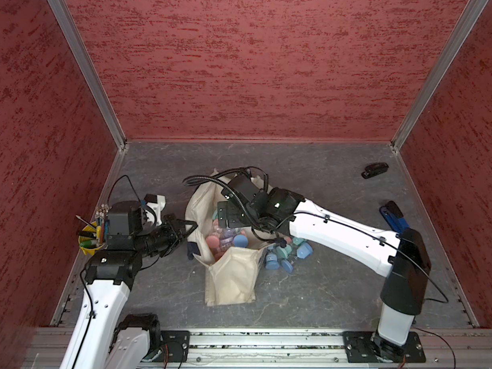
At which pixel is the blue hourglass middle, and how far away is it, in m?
(304, 250), 0.901 m
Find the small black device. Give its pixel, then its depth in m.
(371, 170), 1.100 m
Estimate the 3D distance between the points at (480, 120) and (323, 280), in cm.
65.2
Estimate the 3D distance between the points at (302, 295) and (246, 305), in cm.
16.8
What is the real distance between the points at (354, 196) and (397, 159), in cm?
33.2
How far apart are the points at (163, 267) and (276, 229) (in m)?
0.511
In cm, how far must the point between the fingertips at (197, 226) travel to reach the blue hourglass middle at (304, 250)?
36.1
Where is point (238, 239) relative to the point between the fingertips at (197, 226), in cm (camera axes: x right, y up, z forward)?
10.4, -5.8, 9.3
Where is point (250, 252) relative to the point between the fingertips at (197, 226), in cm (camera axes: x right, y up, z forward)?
13.7, -5.1, -6.2
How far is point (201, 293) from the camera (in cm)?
84.1
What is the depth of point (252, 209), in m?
0.586
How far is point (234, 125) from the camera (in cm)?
119.7
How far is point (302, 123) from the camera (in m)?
1.189
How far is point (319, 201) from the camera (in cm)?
104.8
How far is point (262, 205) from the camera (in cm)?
59.9
